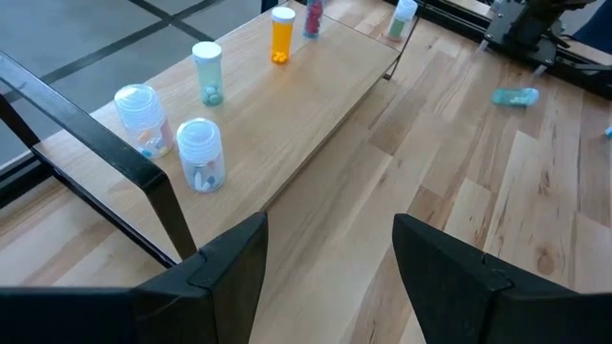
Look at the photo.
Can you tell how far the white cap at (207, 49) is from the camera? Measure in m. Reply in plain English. Approximately 0.286 metres.
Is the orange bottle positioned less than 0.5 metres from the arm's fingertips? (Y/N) Y
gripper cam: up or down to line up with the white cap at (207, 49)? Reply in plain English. Looks like up.
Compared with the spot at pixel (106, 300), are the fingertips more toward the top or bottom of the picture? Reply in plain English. The fingertips are nearer the top of the picture than the spot at pixel (106, 300).
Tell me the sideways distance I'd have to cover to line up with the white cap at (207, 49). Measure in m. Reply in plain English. Should be 0.105 metres left.
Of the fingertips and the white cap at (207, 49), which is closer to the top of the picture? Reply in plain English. The white cap at (207, 49) is closer to the top edge than the fingertips.
